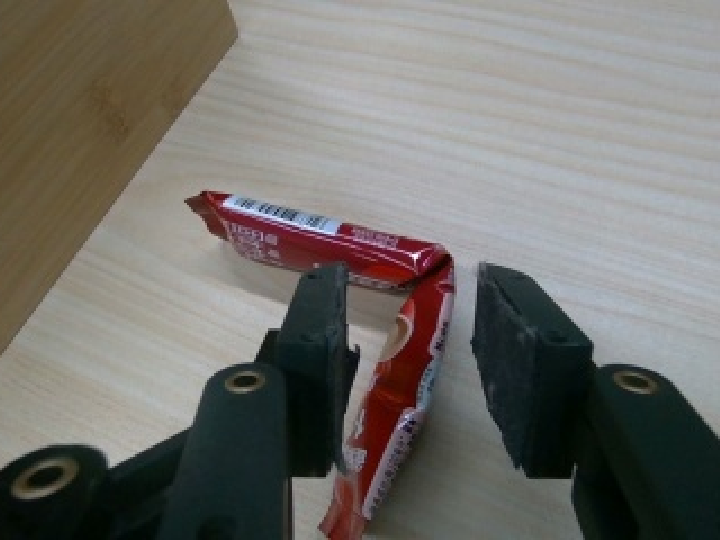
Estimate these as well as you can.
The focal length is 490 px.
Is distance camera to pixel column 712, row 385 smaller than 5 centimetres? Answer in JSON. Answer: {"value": false}
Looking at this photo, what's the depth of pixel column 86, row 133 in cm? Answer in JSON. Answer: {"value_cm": 15.5}
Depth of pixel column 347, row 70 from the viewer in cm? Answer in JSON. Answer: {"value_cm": 19.2}
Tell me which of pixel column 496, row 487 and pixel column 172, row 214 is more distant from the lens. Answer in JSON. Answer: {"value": "pixel column 172, row 214"}
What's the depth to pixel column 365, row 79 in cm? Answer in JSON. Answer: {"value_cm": 18.9}
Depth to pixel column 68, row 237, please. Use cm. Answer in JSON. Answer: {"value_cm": 16.1}
